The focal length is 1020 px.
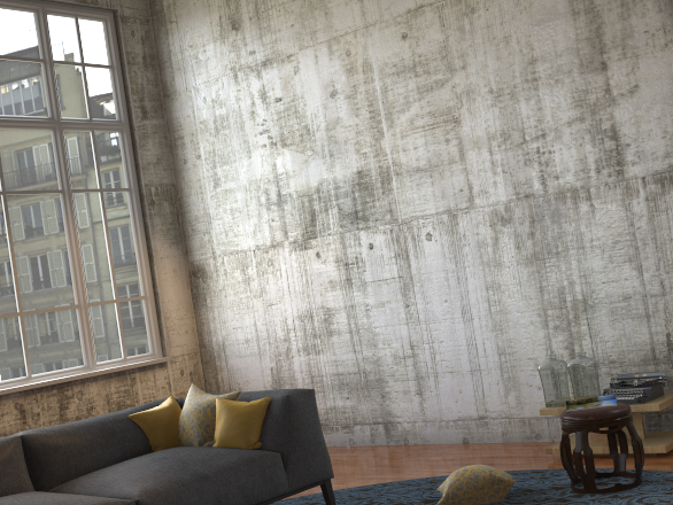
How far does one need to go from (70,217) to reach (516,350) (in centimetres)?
415

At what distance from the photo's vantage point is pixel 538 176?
759cm

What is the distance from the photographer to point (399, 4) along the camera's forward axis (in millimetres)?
8280

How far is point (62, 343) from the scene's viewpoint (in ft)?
29.5

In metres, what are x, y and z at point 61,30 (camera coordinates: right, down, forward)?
(-2.52, -2.04, 9.44)

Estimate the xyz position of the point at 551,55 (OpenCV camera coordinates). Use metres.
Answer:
(1.59, -1.45, 7.45)

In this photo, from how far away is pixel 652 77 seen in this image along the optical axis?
274 inches

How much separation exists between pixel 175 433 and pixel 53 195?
11.8ft

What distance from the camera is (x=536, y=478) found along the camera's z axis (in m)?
6.49

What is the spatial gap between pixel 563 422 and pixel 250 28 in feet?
16.5

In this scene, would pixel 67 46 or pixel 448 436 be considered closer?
pixel 448 436

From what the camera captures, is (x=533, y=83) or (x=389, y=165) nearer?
(x=533, y=83)

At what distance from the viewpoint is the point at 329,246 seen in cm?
893

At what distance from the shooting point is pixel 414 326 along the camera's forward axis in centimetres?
841

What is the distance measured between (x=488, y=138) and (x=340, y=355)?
2.39 m

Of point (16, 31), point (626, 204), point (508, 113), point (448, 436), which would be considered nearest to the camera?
point (626, 204)

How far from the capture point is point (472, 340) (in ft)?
26.4

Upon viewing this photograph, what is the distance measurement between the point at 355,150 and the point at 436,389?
2.13 metres

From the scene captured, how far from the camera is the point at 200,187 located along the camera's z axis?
9.91m

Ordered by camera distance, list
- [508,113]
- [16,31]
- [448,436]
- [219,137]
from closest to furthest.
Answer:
[508,113]
[448,436]
[16,31]
[219,137]

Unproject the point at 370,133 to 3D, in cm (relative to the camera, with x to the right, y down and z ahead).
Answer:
(29, -100, 855)

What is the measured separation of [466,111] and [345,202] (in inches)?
56.4
